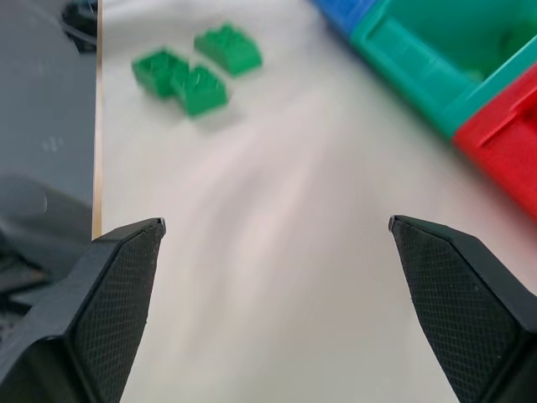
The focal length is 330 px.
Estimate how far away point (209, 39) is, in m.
0.28
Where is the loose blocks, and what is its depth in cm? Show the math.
Pixel: (228, 49)
Endpoints: (206, 31), (255, 67)
Size in pixels = sqrt((255 - 206)^2 + (67 - 31)^2) = 61 px
True size: about 5.2 cm
Distance from the camera = focal length * true size / size in pixels = 330 * 5.2 / 61 = 28.1 cm
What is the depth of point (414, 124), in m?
0.22
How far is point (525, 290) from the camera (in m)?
0.06
